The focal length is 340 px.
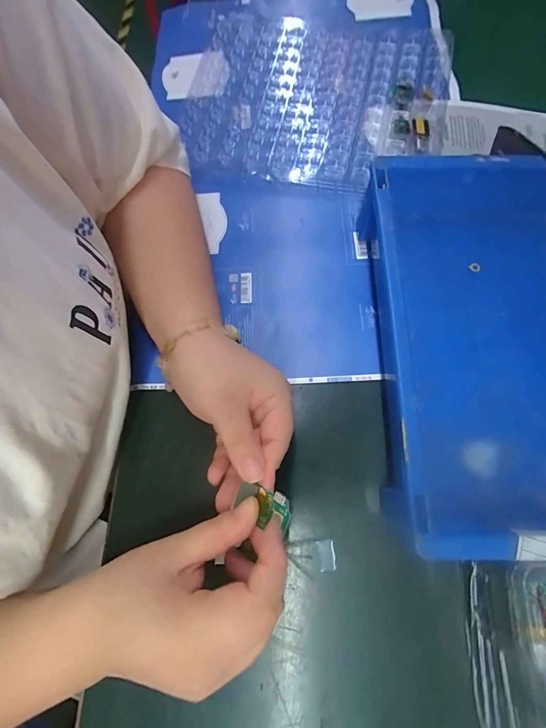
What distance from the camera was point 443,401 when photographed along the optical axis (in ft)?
0.941

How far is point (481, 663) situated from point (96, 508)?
300 mm

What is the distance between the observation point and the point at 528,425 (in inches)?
10.84

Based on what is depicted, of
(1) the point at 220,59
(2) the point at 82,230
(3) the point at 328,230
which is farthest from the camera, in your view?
(1) the point at 220,59

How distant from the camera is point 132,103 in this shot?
0.260 metres

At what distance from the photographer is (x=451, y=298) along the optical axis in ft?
1.031

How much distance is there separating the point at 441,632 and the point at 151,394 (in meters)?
0.293

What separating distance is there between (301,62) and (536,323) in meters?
0.411

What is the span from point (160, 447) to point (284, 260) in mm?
220

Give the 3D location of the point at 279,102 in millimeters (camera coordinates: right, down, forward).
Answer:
(8, -306, 401)

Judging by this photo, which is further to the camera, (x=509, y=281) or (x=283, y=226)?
(x=283, y=226)

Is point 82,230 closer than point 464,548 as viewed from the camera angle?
No

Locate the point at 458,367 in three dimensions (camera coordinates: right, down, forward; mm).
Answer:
(161, 3, 298)

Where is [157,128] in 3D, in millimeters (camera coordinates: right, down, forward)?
(-92, -187, 273)

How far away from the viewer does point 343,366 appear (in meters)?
0.306

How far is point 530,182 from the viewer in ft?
0.984

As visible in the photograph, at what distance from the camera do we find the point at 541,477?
0.857 feet

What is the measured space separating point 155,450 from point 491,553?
10.48 inches

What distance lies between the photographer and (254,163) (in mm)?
377

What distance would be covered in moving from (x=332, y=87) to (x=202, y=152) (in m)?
0.170

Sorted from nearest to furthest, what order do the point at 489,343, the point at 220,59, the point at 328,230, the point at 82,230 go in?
the point at 82,230, the point at 489,343, the point at 328,230, the point at 220,59

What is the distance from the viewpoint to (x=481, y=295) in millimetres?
310

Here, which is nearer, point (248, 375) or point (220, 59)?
point (248, 375)
